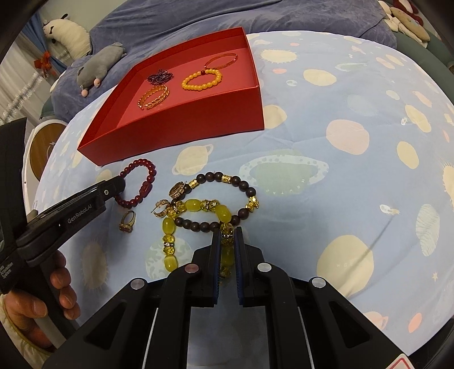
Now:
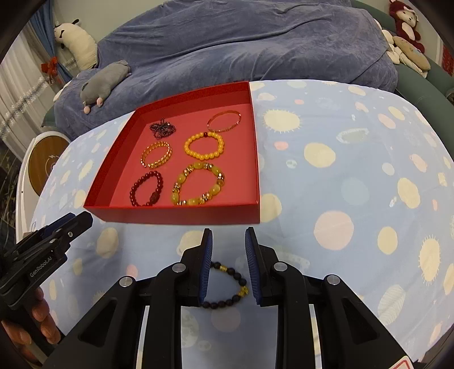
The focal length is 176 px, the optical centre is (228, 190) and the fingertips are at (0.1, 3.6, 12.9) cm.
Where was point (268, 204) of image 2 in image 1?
[272, 113]
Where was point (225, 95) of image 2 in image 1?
[220, 41]
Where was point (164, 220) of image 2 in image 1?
[160, 143]
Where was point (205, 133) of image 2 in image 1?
[202, 71]
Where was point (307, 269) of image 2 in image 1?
[326, 172]
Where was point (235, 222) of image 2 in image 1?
[237, 130]
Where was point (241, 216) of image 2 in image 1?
[243, 121]
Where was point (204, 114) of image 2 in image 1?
[201, 60]
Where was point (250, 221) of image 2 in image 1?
[253, 128]
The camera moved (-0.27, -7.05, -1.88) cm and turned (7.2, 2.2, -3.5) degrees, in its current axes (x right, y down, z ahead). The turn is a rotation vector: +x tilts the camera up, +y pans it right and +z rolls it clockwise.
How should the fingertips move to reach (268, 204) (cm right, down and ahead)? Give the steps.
Same point in image 1: (272, 113)
Lens distortion: too large to triangulate
Depth by eye ~ 19.4 cm
Right of the camera ~ 4.6 cm
Down from the camera ~ 1.5 cm
From the fingertips = (right, down, depth) - fingertips = (4.6, 1.5, 19.4) - (0.1, 3.6, 12.9) = (4.5, -2.1, 6.5) cm
If I closed now, would that point be between the fingertips? no
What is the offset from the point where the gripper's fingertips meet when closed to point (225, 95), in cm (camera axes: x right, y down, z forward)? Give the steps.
Same point in image 1: (220, 41)
Lens distortion: too large to triangulate
Depth by eye ~ 29.3 cm
Right of the camera ~ -0.5 cm
Down from the camera ~ -17.7 cm
From the fingertips = (right, down, depth) - fingertips = (-0.5, -17.7, 29.3) - (0.1, 3.6, 12.9) = (-0.6, -21.3, 16.4) cm
If I closed now, would that point be between the fingertips? no
